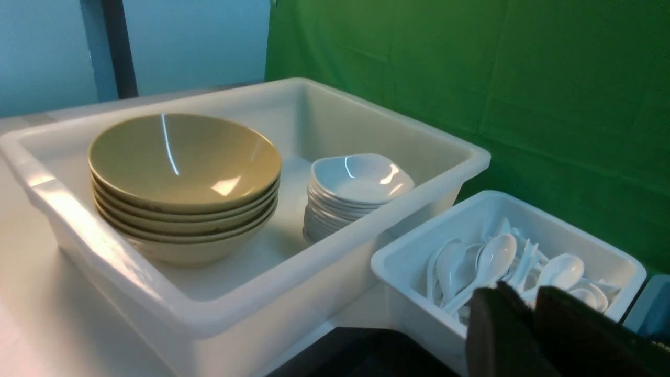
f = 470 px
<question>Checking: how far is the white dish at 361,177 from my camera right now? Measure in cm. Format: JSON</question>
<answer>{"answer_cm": 63.6}</answer>
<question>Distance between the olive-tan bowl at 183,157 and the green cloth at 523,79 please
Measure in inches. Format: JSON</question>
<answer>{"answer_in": 18.9}</answer>
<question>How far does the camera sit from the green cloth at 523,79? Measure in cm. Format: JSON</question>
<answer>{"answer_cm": 65.2}</answer>
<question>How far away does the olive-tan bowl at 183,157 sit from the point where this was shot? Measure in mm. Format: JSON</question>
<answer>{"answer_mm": 660}</answer>
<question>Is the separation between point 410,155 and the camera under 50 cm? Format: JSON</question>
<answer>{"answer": false}</answer>
